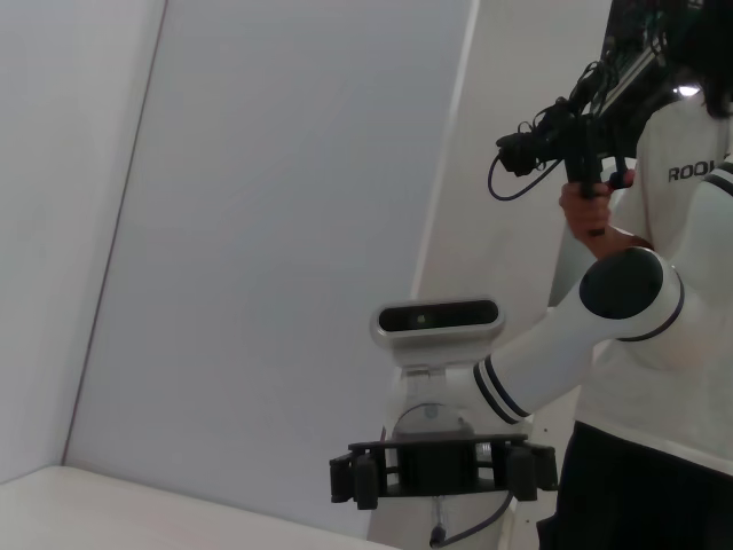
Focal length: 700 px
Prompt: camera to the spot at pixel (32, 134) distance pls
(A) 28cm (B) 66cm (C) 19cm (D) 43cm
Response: (B) 66cm

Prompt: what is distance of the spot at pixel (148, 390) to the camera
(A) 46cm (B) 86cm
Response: (B) 86cm

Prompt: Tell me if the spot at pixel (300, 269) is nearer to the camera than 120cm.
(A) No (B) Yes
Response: (B) Yes

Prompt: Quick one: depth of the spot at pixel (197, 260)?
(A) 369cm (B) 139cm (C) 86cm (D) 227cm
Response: (C) 86cm

